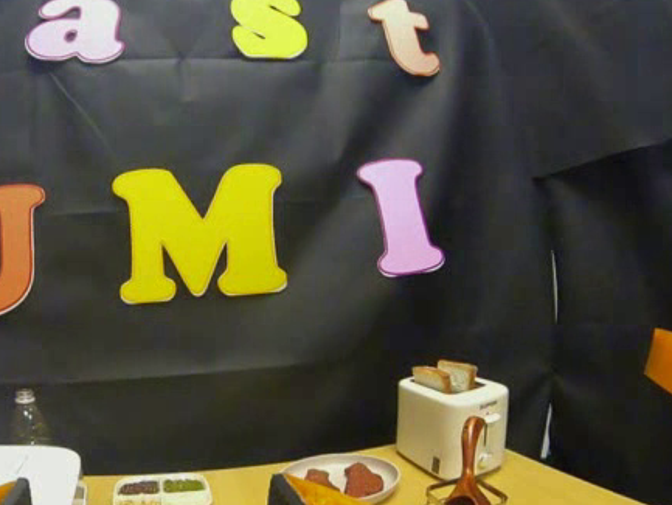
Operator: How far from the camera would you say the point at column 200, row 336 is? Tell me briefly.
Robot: The camera is 91.3 cm from the point at column 200, row 336.
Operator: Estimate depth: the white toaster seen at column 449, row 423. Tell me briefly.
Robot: I'd say 68.9 cm.
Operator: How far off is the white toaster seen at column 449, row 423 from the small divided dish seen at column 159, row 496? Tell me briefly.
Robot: roughly 45.5 cm
